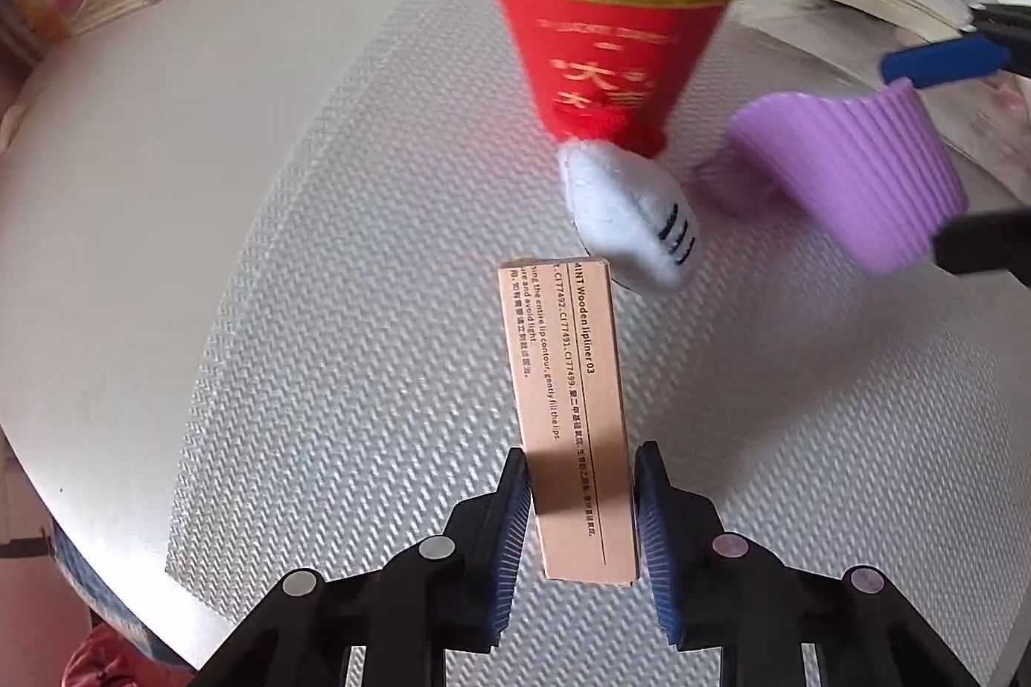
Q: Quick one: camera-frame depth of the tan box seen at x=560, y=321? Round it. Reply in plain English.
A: The tan box seen at x=560, y=321 sits 4 inches from the camera.
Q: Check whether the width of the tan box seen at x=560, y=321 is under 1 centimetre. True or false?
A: false
